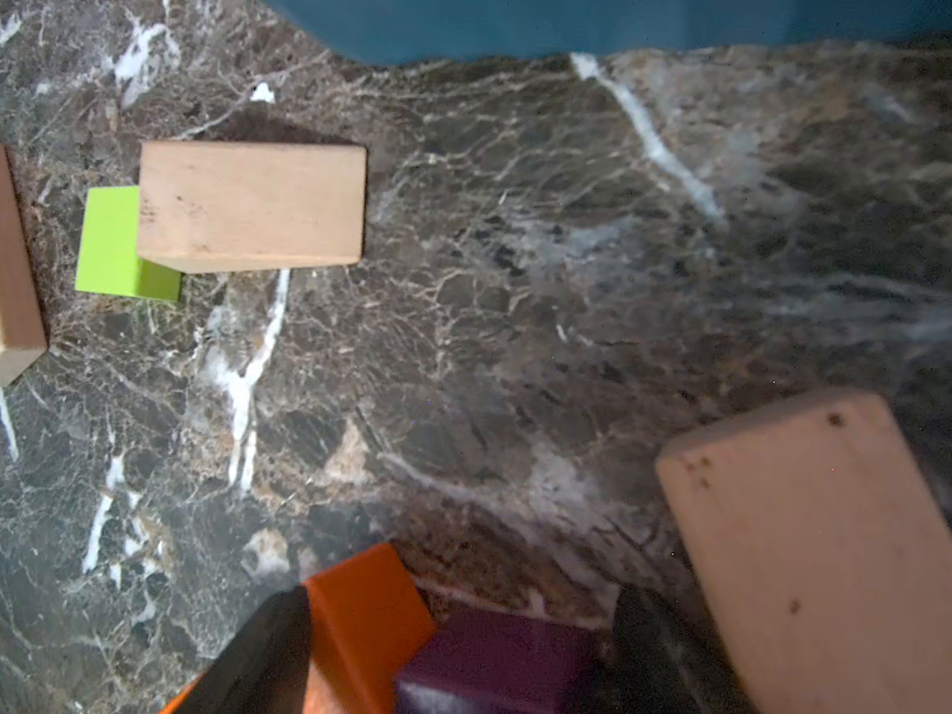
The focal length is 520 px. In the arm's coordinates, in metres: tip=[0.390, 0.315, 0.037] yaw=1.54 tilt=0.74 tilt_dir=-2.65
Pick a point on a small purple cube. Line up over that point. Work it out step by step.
Small purple cube: at (484, 684)
Going straight down, the gripper lands at: (498, 587)
Offset right in the image ≈ 0.007 m, after correcting for the viewing angle (in raw pixels, the point is left of the landing spot)
Offset up in the image ≈ -0.006 m
Image right, in the arm's axes = (cos(yaw), sin(yaw)) = (cos(1.54), sin(1.54)) = (0.031, 1.000)
Image up, in the arm's axes = (-sin(yaw), cos(yaw)) = (-1.000, 0.031)
Move = offset right × image right + offset up × image up = 0.007 × (0.031, 1.000) + (-0.006) × (-1.000, 0.031) = (0.006, 0.007) m
New position = tip + move = (0.390, 0.315) + (0.006, 0.007) = (0.396, 0.322) m
Length of the move = √(0.006² + 0.007²) = 0.009 m
Lined up already (within 0.02 m)? 0.009 < 0.02, so yes
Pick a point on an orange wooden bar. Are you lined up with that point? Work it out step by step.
Orange wooden bar: at (364, 618)
Going straight down, the gripper lands at: (498, 587)
Offset right in the image ≈ -0.020 m
Offset up in the image ≈ -0.002 m
Image right, in the arm's axes = (cos(yaw), sin(yaw)) = (cos(1.54), sin(1.54)) = (0.031, 1.000)
Image up, in the arm's axes = (-sin(yaw), cos(yaw)) = (-1.000, 0.031)
Move = offset right × image right + offset up × image up = -0.020 × (0.031, 1.000) + (-0.002) × (-1.000, 0.031) = (0.001, -0.020) m
New position = tip + move = (0.390, 0.315) + (0.001, -0.020) = (0.391, 0.295) m
Length of the move = √(0.001² + (-0.020)²) = 0.02002 m
Lined up (within 0.02 m)? 0.02002 ≥ 0.02, so no
